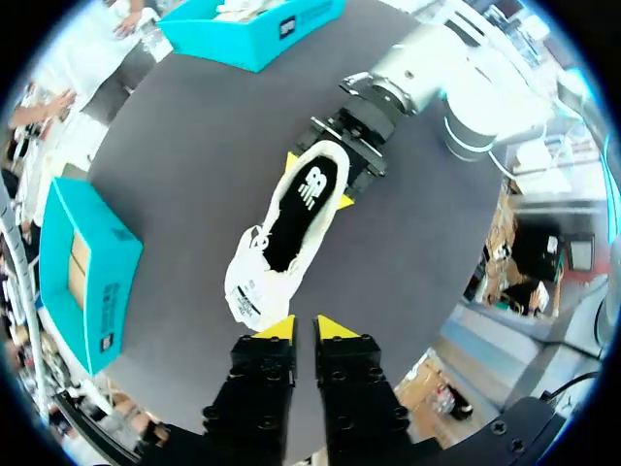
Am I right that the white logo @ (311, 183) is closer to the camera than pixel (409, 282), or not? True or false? True
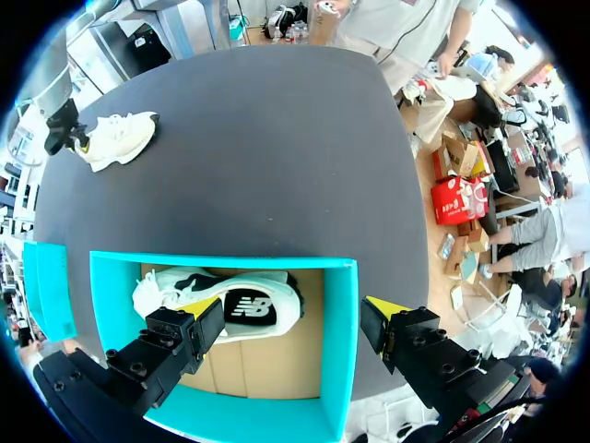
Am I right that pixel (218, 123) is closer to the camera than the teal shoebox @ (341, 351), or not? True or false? False
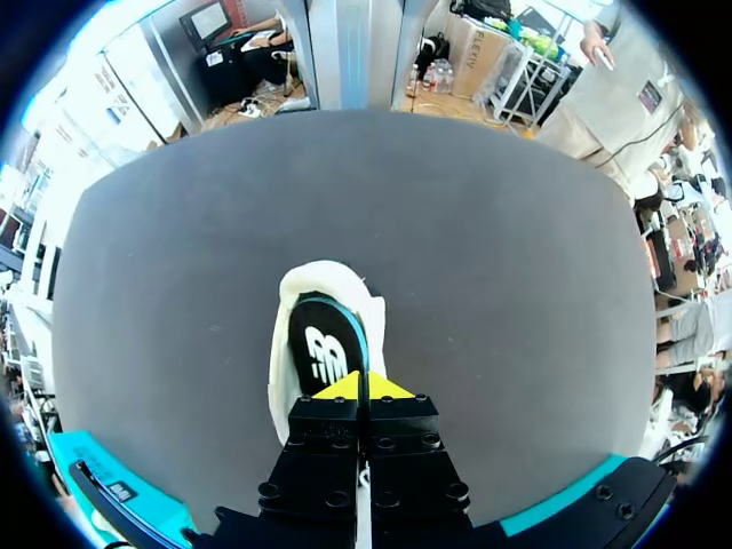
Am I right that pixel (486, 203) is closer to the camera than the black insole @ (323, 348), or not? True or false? False
